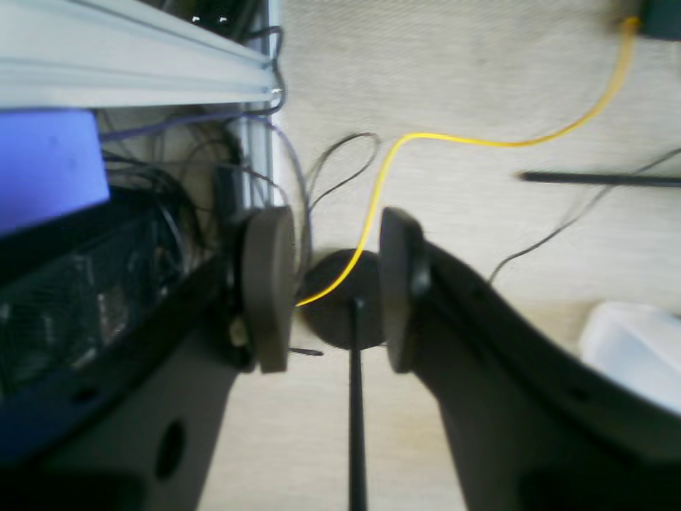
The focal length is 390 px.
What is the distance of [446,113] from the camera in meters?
0.65

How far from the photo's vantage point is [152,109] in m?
0.65

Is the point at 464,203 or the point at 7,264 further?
the point at 464,203

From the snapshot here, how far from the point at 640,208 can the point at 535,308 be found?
0.26 m

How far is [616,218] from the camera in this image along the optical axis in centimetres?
71.4

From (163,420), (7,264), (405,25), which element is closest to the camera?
(163,420)

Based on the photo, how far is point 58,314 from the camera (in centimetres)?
46.6

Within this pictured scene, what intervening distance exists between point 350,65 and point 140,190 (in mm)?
428

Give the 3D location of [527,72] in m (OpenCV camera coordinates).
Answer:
(0.297, -0.291, 0.623)

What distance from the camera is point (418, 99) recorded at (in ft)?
2.10

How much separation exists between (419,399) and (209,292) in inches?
34.61

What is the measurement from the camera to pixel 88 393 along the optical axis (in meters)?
0.06

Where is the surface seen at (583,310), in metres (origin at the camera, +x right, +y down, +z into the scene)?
(0.486, 0.110, 0.784)

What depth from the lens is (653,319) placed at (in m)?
0.74

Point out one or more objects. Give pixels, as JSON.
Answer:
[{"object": "yellow cable", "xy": [482, 141]}]

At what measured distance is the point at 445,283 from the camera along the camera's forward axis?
0.08 metres

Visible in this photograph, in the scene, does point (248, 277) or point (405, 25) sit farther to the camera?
point (405, 25)

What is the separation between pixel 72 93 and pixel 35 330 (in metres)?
0.37
